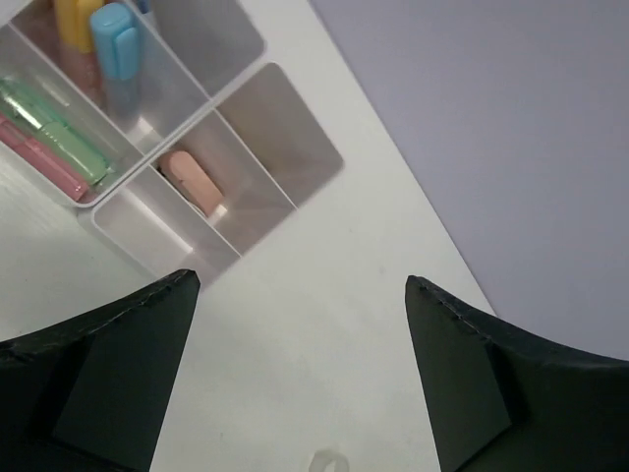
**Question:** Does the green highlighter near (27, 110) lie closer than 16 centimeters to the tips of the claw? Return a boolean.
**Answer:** false

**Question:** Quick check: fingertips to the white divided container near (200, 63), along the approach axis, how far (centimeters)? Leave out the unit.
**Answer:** 19.8

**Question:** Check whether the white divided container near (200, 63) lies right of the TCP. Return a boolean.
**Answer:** false

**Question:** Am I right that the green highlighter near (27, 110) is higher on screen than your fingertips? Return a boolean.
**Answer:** true

